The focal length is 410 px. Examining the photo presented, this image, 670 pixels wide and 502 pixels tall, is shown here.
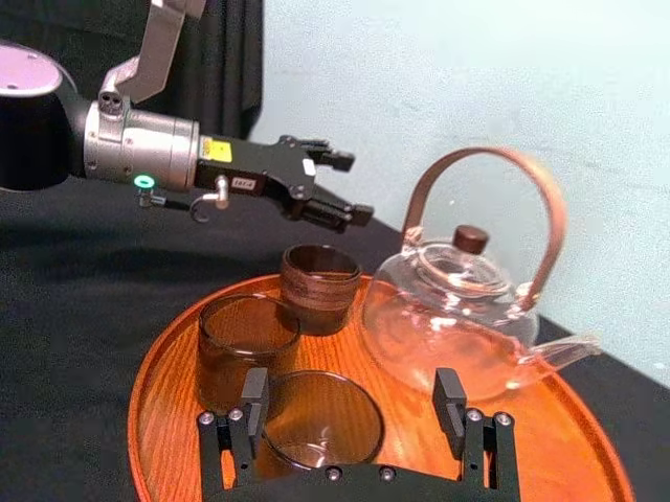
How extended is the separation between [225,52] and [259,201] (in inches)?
18.02

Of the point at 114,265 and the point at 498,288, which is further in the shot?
the point at 114,265

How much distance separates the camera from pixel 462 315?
0.998ft

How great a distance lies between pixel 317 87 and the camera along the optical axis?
31.75 inches

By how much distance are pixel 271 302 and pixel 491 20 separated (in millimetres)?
458

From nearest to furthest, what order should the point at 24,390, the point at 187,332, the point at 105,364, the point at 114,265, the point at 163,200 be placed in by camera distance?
1. the point at 24,390
2. the point at 105,364
3. the point at 187,332
4. the point at 163,200
5. the point at 114,265

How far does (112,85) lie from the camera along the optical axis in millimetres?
275

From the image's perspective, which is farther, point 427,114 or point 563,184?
point 427,114

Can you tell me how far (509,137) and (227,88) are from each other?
0.678 meters

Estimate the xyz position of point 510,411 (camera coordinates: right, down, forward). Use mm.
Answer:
(136, 122, 323)

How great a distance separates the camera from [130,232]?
49.0cm

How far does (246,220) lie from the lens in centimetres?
58.9

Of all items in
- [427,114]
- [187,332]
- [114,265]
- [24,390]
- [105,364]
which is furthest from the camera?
[427,114]

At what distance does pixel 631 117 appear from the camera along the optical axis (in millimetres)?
408

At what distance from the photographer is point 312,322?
0.364m

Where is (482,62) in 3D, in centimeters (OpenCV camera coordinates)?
(18.6, -25.2, 52.7)

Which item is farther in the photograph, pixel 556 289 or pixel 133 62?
pixel 556 289

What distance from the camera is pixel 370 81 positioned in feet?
2.269

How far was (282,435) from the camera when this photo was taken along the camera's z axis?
9.37 inches

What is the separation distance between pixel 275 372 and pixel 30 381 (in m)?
0.166

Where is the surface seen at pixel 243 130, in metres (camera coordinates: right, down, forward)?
(-0.240, -0.326, 1.052)

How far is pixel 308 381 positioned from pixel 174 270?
25.6 cm

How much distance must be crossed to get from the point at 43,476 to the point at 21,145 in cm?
20.6
